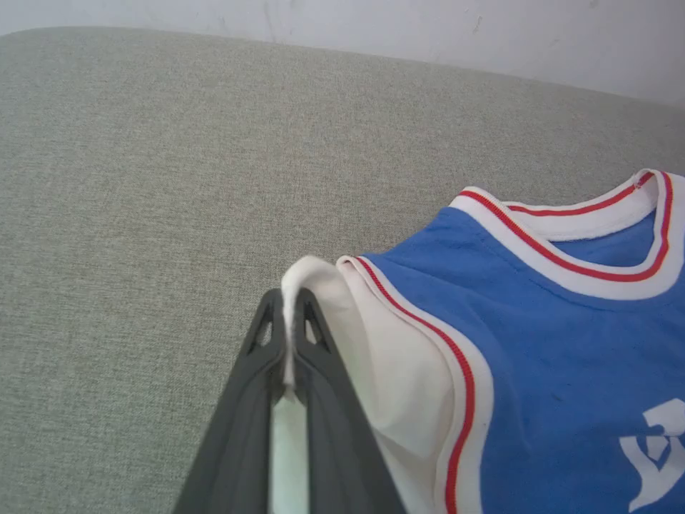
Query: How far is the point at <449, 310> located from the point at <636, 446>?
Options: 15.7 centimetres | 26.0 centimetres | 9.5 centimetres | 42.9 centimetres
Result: 9.5 centimetres
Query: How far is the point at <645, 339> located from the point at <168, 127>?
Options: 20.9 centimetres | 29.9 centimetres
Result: 29.9 centimetres
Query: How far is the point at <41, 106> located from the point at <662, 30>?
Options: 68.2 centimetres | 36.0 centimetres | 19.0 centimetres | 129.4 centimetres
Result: 68.2 centimetres
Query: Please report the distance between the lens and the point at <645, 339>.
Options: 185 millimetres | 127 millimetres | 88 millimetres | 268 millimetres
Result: 185 millimetres
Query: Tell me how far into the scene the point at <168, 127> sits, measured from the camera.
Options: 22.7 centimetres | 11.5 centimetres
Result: 22.7 centimetres
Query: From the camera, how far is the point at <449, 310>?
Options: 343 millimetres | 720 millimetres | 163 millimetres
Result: 163 millimetres
